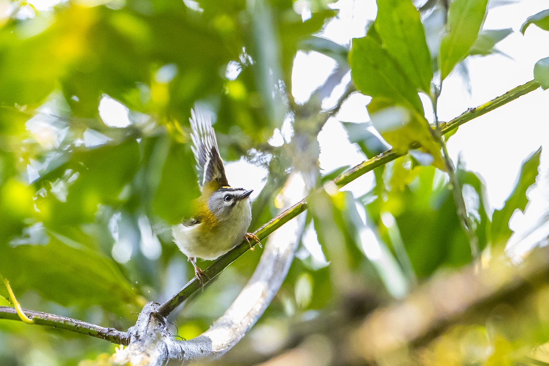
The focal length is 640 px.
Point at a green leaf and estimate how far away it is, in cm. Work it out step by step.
Pixel: (515, 199)
Endpoints: (493, 244), (540, 148)
Apparent span = sqrt((540 - 493)^2 + (244 - 148)^2) = 107 px
Physical span ≈ 5.8 cm
Depth = focal length * physical span / apparent span = 640 * 5.8 / 107 = 34.7 cm
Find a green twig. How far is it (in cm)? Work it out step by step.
Pixel: (338, 181)
Endpoints: (159, 308), (535, 83)
Apparent span = sqrt((535 - 159)^2 + (308 - 83)^2) = 438 px
Physical span ≈ 23.2 cm
Depth = focal length * physical span / apparent span = 640 * 23.2 / 438 = 33.9 cm
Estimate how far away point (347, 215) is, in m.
0.402
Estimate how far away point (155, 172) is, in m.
0.434
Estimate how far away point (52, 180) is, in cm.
44.7
